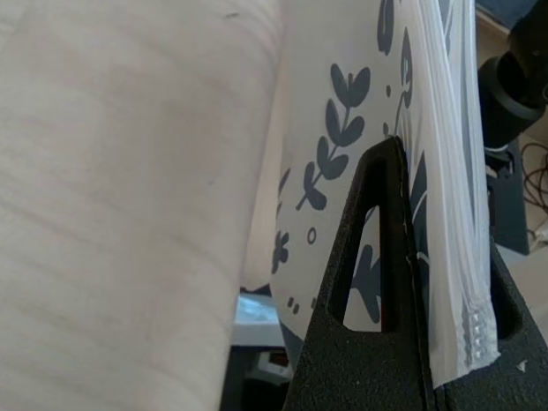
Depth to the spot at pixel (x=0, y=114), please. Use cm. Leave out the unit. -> 24.7
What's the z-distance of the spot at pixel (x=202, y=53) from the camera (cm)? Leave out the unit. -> 30.7
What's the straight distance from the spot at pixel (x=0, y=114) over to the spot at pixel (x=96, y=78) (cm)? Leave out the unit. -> 4.5
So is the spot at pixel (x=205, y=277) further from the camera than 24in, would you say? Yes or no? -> no
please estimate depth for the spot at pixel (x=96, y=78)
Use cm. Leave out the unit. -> 27.3
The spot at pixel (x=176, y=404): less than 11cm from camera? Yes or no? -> no
